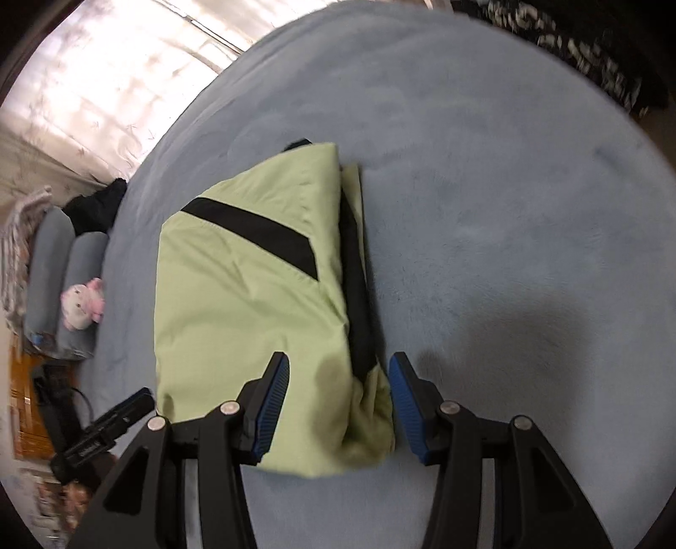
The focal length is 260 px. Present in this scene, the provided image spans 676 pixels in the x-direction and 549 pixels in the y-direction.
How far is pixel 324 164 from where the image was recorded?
0.189 meters

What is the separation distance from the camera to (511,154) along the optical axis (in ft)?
0.473

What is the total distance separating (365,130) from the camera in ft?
0.722

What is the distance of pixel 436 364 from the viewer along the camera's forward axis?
0.139 m

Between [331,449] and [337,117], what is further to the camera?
[337,117]

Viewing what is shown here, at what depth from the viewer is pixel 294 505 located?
5.96 inches

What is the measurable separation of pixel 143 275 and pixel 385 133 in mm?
513

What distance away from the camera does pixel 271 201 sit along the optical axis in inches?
8.32

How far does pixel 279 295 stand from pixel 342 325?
57 millimetres

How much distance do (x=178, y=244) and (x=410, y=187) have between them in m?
0.251

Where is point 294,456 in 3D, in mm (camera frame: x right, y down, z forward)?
(-30, 110, 145)

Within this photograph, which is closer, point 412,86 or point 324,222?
point 324,222

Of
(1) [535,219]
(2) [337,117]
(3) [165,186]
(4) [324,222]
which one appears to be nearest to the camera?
(1) [535,219]

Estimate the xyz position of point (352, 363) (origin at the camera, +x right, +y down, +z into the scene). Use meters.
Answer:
(0.008, 0.043, 0.149)

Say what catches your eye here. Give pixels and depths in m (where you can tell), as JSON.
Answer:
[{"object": "garment", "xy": [254, 296], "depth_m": 0.197}, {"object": "pink plush toy", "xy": [83, 306]}, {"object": "bright curtain", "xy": [106, 85]}]

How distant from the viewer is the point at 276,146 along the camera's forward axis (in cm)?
28.8

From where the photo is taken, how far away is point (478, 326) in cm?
13.2

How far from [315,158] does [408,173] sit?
7.6 centimetres
